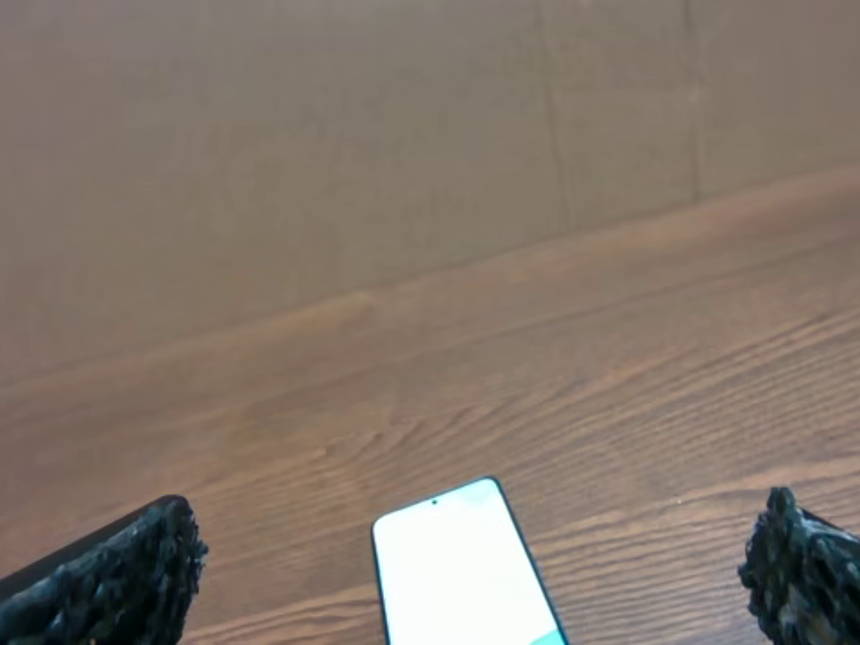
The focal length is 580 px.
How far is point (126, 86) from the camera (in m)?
0.52
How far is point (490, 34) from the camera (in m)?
0.54
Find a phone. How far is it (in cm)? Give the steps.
Position in the image: (461, 584)
Edges: (383, 613), (531, 558)
Apparent span = √((531 - 383)² + (613 - 558)²) = 158 px
True span ≈ 7.5 cm
Distance = focal length · true span / apparent span = 580 · 7.5 / 158 = 27.5 cm
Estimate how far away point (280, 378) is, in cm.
50.5
